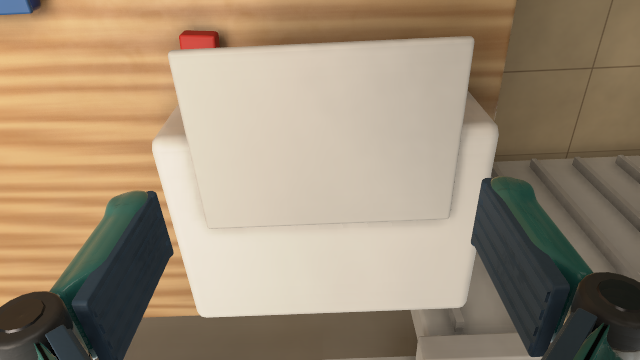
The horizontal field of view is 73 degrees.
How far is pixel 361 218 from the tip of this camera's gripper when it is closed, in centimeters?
39.8

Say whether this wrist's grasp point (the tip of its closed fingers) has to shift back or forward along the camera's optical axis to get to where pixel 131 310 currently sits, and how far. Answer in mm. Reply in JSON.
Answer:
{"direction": "back", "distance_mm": 24}

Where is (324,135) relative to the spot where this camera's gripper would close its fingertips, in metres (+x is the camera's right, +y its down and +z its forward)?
(0.005, -0.059, 0.333)

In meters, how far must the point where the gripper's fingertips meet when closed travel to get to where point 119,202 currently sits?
0.058

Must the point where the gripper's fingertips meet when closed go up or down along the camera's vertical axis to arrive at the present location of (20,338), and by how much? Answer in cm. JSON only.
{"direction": "down", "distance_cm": 2.0}

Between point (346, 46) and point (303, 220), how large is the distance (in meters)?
0.215

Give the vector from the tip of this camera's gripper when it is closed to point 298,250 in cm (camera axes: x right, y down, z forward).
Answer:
(-2.8, 8.2, 43.4)

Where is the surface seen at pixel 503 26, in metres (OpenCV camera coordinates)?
(0.236, -0.197, 0.558)

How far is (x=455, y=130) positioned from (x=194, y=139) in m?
0.282

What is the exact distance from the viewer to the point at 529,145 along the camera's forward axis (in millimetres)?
1503

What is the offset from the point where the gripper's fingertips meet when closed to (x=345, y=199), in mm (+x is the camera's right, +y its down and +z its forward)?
(30, 12, 377)

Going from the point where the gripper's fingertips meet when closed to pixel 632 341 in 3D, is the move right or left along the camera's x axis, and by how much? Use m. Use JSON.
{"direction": "right", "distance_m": 0.060}

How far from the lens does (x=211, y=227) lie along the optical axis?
0.534 meters

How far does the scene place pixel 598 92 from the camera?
4.603 ft

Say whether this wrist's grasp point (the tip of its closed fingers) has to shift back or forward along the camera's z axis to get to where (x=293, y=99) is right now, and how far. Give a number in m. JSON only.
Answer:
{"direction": "forward", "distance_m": 0.311}

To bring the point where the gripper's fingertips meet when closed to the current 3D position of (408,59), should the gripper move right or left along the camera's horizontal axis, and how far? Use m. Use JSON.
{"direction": "right", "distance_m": 0.087}

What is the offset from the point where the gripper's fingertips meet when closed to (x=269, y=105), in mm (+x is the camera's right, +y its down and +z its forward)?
(-52, -88, 314)

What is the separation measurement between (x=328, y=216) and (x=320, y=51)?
199mm

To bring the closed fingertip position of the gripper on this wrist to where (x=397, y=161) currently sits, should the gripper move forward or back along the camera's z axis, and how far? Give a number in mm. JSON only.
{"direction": "forward", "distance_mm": 351}

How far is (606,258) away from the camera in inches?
41.46
